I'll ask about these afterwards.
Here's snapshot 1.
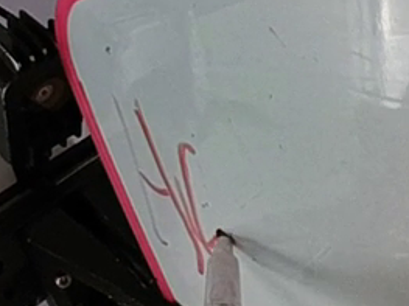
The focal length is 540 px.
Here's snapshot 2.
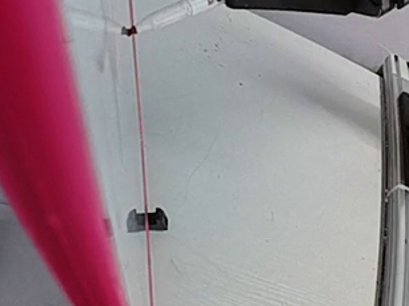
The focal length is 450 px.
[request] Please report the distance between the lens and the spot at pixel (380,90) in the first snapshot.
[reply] It's roughly 8.9 cm from the lens.
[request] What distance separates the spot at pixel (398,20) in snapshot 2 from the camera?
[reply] That's 67.8 cm.
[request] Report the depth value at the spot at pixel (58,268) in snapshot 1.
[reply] 20.6 cm from the camera.
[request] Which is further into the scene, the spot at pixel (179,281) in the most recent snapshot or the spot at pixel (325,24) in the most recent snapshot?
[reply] The spot at pixel (325,24) in the most recent snapshot is farther.
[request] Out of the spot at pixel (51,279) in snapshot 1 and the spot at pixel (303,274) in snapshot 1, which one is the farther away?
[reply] The spot at pixel (51,279) in snapshot 1, by depth.
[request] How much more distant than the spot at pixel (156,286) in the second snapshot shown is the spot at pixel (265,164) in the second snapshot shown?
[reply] About 12.5 cm.
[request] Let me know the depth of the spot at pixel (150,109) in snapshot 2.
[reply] 51.6 cm, roughly.
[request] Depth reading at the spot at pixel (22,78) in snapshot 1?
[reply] It's 16.7 cm away.
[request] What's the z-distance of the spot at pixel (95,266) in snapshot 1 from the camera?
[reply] About 20.1 cm from the camera.
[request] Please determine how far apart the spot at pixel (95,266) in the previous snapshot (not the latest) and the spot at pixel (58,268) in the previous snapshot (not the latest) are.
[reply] ~1.8 cm
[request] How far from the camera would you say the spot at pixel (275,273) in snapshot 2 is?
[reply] Estimated at 45.0 cm.
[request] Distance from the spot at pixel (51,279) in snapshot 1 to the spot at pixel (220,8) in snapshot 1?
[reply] That's roughly 15.5 cm.
